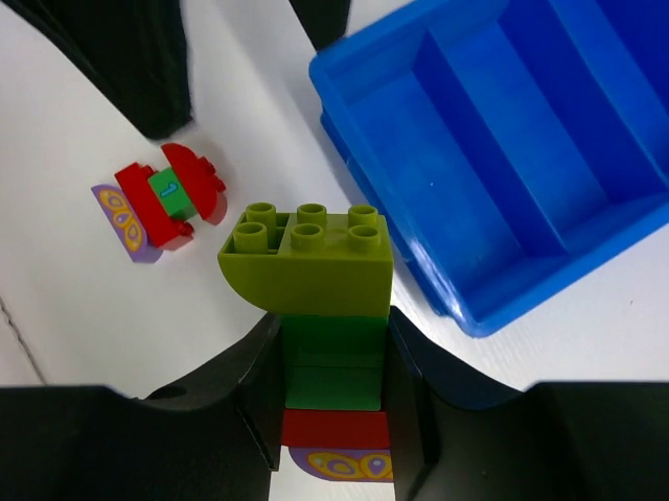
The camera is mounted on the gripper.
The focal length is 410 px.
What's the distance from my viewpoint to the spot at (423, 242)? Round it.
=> 24 cm
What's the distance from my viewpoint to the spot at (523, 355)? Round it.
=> 32 cm
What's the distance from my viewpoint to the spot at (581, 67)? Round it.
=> 28 cm
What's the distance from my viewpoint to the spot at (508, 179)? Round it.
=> 29 cm
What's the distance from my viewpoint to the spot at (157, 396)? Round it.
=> 7 cm
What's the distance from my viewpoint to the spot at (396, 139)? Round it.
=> 33 cm
